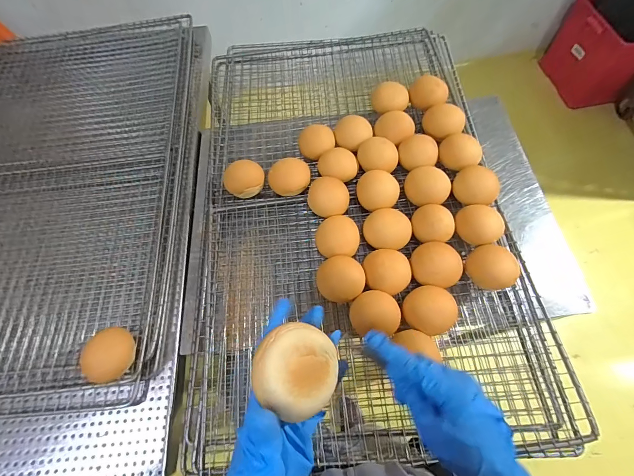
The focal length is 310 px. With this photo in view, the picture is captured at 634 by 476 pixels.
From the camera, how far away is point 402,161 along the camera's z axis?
61.0 centimetres

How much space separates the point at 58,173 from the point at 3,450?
1.659ft

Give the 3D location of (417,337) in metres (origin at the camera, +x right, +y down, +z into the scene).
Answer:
(0.147, 0.146, 0.461)

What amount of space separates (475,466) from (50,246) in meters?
0.747

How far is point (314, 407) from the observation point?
0.851 ft

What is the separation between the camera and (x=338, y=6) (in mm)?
1613

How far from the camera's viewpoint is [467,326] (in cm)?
50.0

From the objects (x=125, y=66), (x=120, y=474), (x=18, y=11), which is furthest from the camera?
(x=18, y=11)

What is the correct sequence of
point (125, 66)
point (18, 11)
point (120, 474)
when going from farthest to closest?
1. point (18, 11)
2. point (125, 66)
3. point (120, 474)

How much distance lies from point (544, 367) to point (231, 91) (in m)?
0.824

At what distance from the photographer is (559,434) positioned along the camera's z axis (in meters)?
0.431

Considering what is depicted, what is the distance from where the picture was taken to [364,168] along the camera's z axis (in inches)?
24.12

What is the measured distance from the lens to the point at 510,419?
1.430 ft

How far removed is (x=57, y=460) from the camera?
482 mm

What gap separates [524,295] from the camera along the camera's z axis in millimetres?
511

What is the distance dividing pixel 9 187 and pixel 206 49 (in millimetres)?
576

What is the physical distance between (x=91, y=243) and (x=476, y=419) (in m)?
0.683

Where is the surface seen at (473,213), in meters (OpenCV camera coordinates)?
(0.268, -0.042, 0.538)

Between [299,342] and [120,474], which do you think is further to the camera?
[120,474]

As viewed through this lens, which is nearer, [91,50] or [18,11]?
[91,50]

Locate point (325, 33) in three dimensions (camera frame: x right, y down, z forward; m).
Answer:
(0.046, -1.096, 1.688)

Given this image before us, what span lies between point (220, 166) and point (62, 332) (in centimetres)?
40.9

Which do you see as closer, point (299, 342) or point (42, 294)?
point (299, 342)
